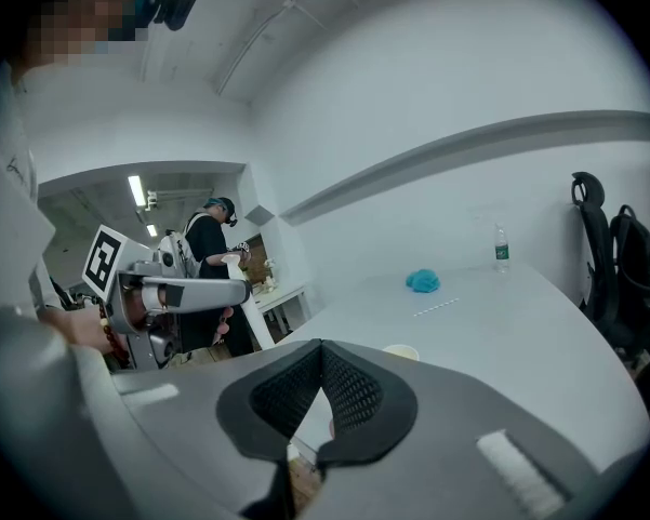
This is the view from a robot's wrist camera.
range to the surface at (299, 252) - 174 centimeters
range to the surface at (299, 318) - 182 centimeters
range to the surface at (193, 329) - 15 centimeters
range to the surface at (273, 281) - 155 centimeters
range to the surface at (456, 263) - 86 centimeters
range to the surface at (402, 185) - 98 centimeters
